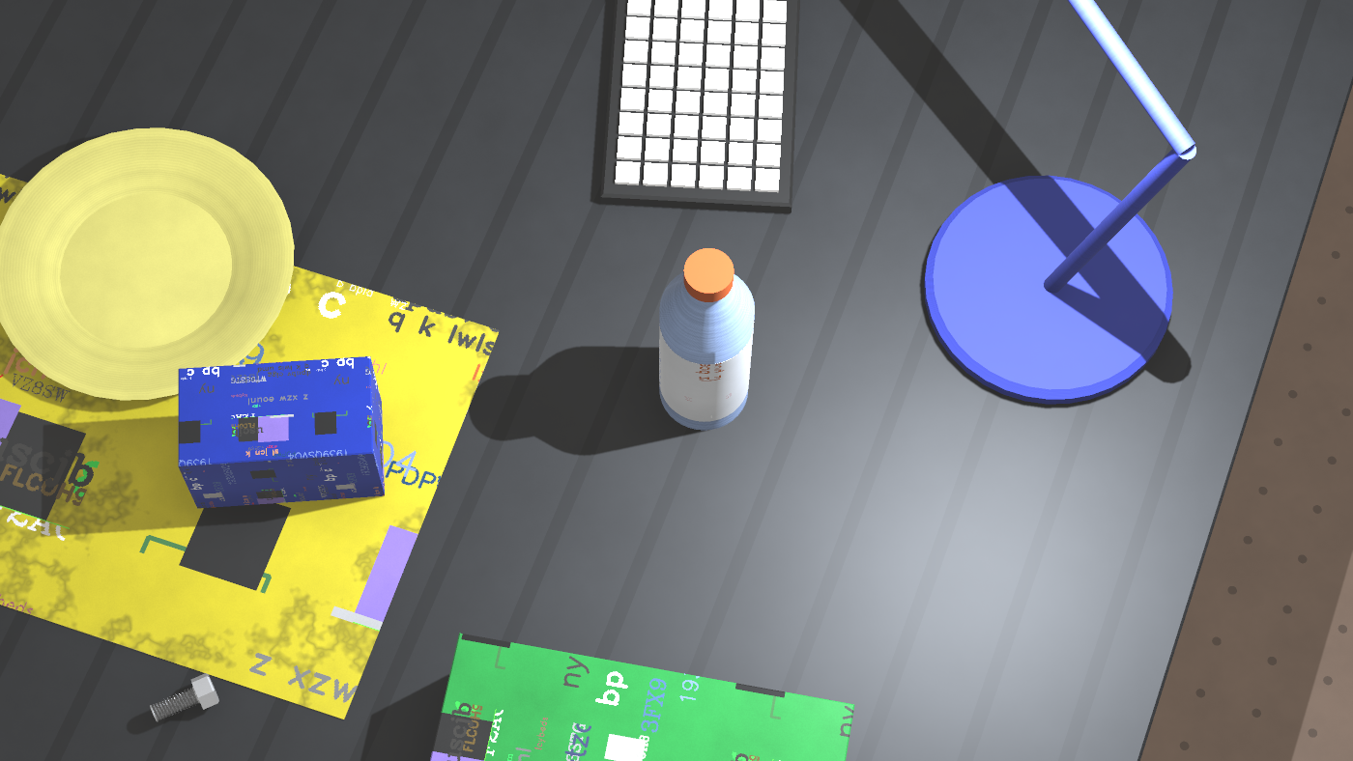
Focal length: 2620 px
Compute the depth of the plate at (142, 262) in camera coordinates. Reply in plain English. It's about 176 centimetres away.
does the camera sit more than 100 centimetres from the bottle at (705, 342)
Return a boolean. True
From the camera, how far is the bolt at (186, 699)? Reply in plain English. The bolt at (186, 699) sits about 163 centimetres away.
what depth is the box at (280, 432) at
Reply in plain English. Approximately 164 centimetres.
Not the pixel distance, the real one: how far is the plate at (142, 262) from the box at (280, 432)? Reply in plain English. Approximately 20 centimetres.
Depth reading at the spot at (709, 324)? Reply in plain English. 159 centimetres.
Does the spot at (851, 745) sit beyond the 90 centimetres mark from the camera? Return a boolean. True
